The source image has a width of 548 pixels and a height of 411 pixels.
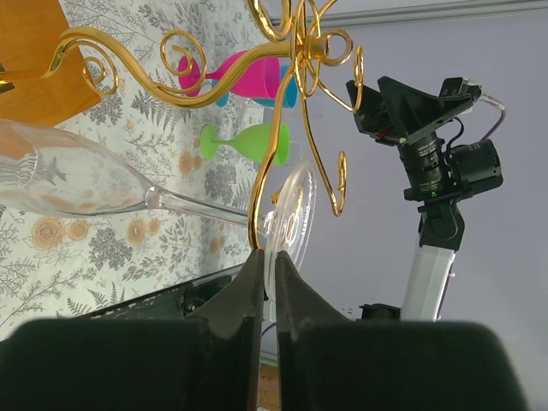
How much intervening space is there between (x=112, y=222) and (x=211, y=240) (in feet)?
0.967

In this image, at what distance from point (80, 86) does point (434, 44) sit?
89.1cm

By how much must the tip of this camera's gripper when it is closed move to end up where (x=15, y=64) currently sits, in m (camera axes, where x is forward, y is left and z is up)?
(0.172, 0.250, 0.160)

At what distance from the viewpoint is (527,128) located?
2.719 feet

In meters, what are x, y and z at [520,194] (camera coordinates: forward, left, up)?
(0.833, -0.616, 0.038)

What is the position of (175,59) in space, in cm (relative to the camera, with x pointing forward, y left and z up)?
(58.2, 17.8, 26.4)

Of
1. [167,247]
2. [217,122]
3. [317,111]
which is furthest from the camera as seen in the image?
[317,111]

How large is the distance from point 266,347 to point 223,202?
21.18 inches

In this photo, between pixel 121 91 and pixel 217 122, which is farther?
pixel 217 122

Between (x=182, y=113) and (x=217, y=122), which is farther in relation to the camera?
(x=217, y=122)

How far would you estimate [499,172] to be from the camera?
0.469 meters

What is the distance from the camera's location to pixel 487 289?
2.805 ft

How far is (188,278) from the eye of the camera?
2.251 ft

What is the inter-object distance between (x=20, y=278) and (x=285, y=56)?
0.372 metres

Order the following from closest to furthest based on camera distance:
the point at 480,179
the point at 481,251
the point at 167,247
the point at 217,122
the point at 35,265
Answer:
the point at 35,265 < the point at 480,179 < the point at 167,247 < the point at 217,122 < the point at 481,251

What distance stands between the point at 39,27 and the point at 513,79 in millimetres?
995

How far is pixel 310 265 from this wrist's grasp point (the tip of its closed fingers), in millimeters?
881

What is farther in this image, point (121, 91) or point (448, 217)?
point (448, 217)

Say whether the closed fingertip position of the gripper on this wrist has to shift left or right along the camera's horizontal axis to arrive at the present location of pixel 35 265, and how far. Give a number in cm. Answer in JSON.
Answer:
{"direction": "left", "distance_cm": 27.3}

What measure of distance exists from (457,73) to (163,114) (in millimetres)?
775

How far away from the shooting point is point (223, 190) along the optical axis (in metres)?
0.796

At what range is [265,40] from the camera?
95.6cm

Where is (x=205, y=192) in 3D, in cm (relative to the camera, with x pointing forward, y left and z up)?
(71.5, 15.3, 3.8)

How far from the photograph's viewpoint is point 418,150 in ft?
1.553

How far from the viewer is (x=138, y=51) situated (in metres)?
0.497

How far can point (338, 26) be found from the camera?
3.199ft

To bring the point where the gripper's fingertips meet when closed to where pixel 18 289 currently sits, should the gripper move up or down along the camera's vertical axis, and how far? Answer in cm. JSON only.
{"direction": "down", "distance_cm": 7.0}
